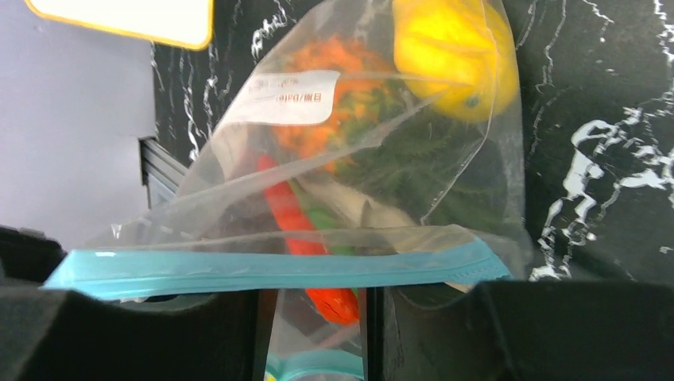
depth of the spot at pixel (191, 289) (cm): 7.8
the spot at pixel (645, 190) distance from lens (cm): 20.0
deeper object, the spot at pixel (77, 159) vs the spot at pixel (519, 42): spot at pixel (77, 159)
nearest to cam (the spot at pixel (597, 122)|the spot at pixel (211, 103)): spot at pixel (597, 122)
